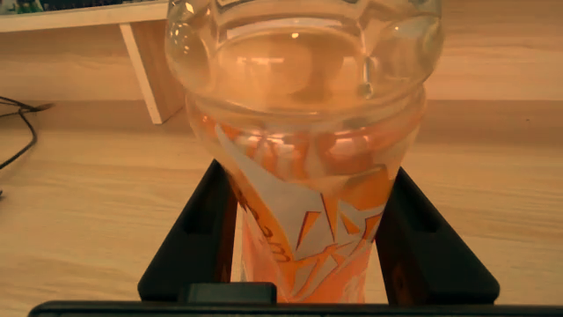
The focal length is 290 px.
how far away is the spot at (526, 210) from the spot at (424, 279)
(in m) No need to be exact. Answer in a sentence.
Taking depth into account, the spot at (424, 279) and the spot at (526, 210) are 0.27 m apart.

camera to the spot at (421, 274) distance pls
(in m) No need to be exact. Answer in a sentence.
The spot at (421, 274) sits 0.07 m from the camera.

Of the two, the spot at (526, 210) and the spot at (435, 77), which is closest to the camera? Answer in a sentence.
Checking the spot at (526, 210) against the spot at (435, 77), the one with less depth is the spot at (526, 210).

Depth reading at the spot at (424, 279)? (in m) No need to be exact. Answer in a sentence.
From the lens, the spot at (424, 279) is about 0.07 m away.

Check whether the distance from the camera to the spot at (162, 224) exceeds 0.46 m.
no

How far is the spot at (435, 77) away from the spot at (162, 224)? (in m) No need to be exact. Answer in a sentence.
The 3D distance between the spot at (435, 77) and the spot at (162, 224) comes to 0.43 m.

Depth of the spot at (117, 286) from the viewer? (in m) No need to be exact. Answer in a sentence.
In camera coordinates, the spot at (117, 286) has a depth of 0.23 m.

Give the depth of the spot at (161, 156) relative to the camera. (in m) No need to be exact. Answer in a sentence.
The spot at (161, 156) lies at roughly 0.40 m from the camera.

